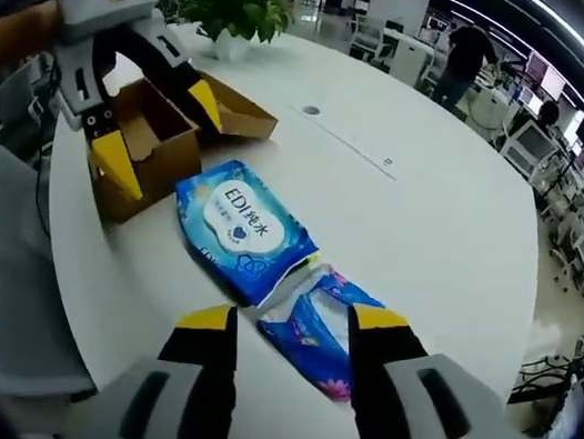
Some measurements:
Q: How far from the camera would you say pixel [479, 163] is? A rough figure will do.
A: 0.51 m.
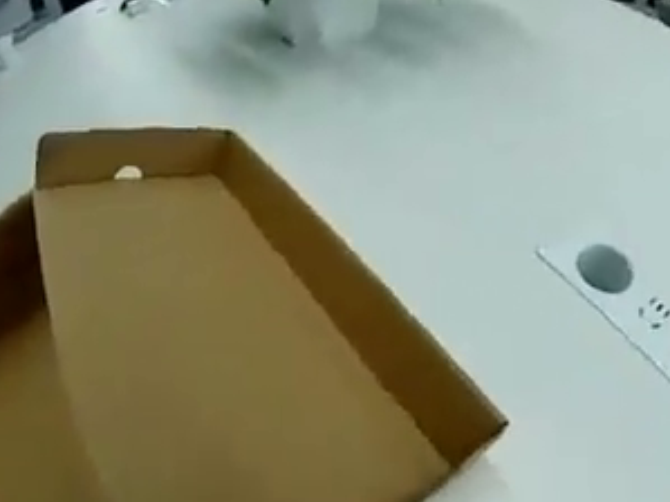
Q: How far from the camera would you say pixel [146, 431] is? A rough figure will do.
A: 0.17 m.
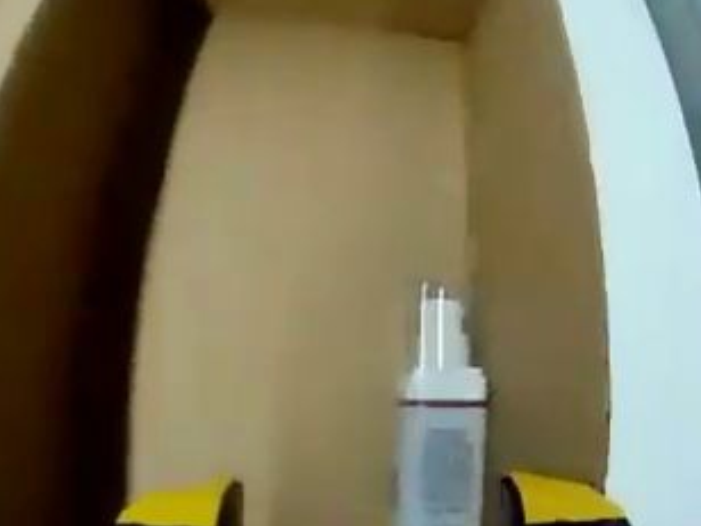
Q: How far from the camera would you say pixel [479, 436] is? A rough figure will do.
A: 0.14 m.
